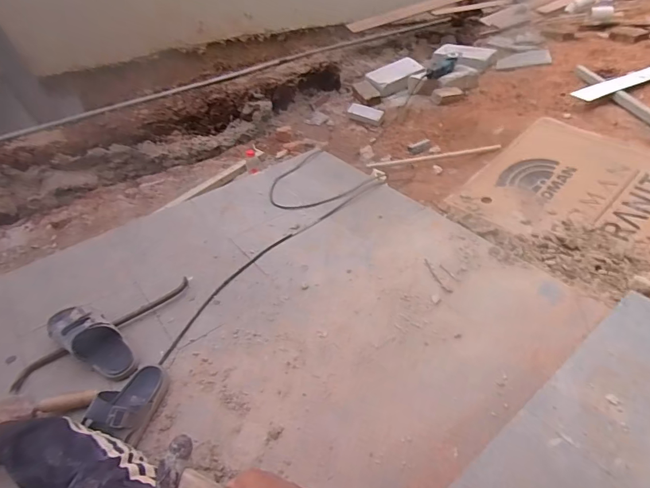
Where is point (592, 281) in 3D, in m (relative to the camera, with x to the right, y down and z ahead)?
(0.725, 0.102, 1.074)

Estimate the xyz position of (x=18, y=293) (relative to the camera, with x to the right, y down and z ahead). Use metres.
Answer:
(-0.832, 0.135, 1.046)

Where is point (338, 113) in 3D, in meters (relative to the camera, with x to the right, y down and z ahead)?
(0.081, -0.792, 2.401)

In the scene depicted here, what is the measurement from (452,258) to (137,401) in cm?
89.0

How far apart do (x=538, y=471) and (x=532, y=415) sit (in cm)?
9.3

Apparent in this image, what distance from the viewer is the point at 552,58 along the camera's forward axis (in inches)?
94.59

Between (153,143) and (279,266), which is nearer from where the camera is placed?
(279,266)

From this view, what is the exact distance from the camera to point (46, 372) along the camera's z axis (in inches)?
35.60

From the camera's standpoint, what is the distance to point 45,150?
224.5cm

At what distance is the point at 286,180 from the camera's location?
1.526 meters

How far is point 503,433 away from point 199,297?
77.6 cm

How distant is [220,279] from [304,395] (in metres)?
0.431

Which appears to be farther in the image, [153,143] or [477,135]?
[153,143]

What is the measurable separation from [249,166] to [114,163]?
123.5cm

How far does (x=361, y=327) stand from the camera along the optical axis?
98.2cm

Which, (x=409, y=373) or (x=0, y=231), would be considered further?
(x=0, y=231)

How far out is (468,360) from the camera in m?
0.900

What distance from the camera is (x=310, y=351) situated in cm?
91.9

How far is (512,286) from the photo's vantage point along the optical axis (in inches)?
41.31

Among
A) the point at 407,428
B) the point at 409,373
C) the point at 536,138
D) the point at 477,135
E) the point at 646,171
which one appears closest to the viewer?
the point at 407,428

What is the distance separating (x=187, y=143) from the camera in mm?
2622

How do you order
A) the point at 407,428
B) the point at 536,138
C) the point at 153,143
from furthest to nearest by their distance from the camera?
the point at 153,143
the point at 536,138
the point at 407,428

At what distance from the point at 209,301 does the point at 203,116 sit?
193.9cm
